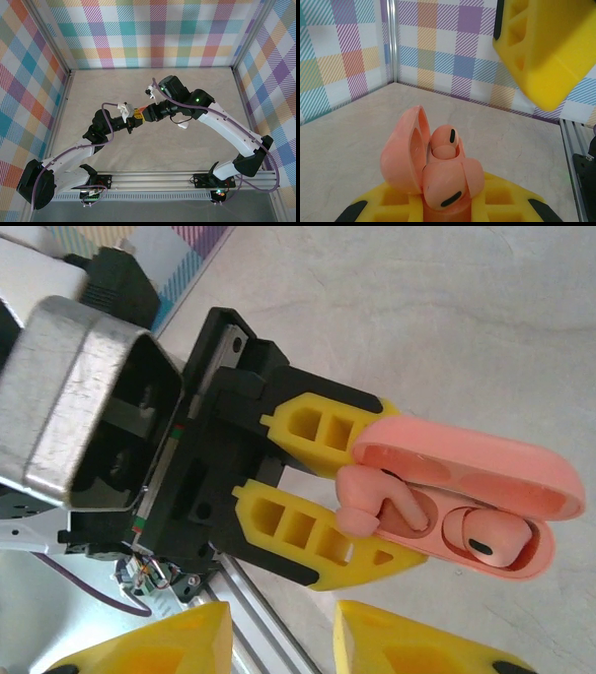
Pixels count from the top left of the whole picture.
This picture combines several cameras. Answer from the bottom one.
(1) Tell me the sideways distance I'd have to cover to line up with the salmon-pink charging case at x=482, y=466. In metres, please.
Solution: 0.050 metres right.
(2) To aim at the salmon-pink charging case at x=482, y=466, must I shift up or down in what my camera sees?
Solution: Up.
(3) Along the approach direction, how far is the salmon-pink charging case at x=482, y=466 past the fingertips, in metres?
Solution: ~0.022 metres.
